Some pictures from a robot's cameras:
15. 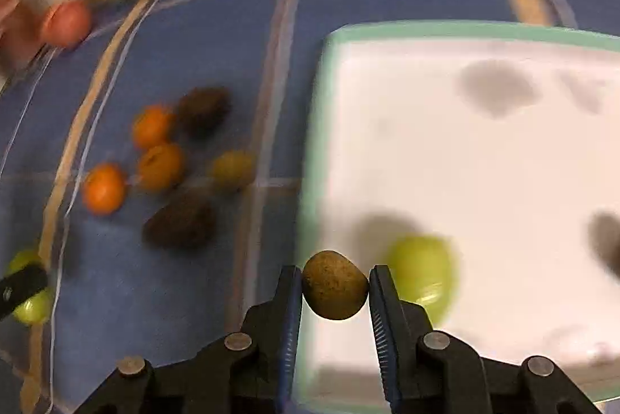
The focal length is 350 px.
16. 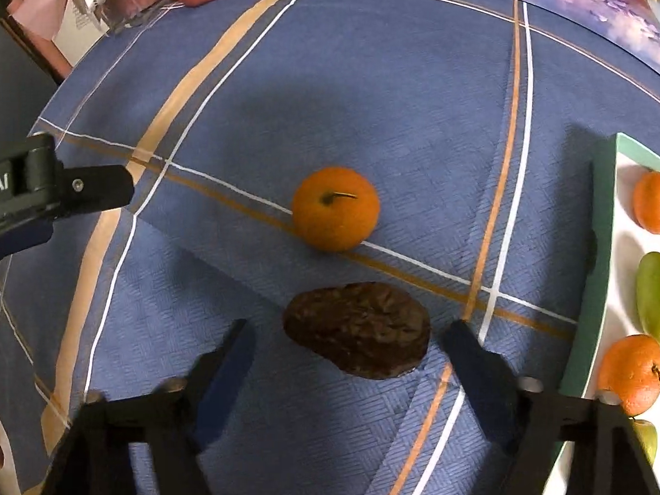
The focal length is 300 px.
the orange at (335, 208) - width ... 3.6cm
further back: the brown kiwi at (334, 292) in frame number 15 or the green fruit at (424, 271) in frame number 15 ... The green fruit
